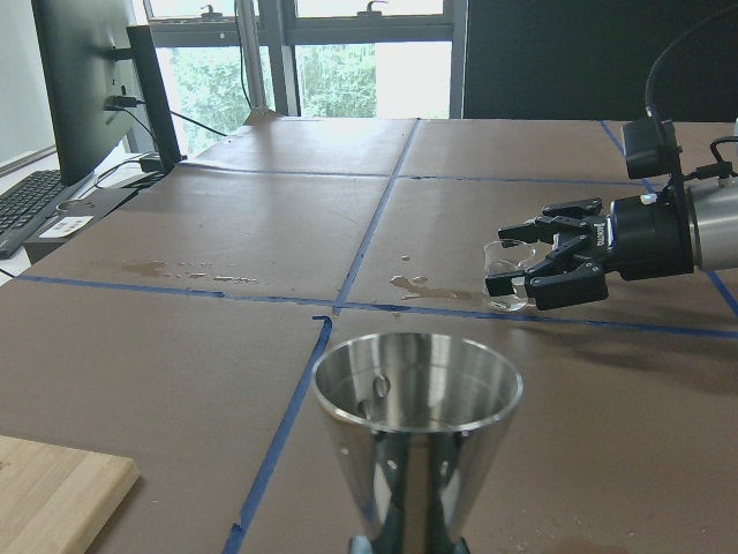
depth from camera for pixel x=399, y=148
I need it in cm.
104.5 cm
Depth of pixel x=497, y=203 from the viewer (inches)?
31.0 in
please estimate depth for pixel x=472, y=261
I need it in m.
0.639 m
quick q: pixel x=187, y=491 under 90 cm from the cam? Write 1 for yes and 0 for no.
1
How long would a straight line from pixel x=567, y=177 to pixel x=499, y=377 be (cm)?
74.1 cm
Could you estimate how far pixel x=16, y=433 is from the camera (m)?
0.419 m
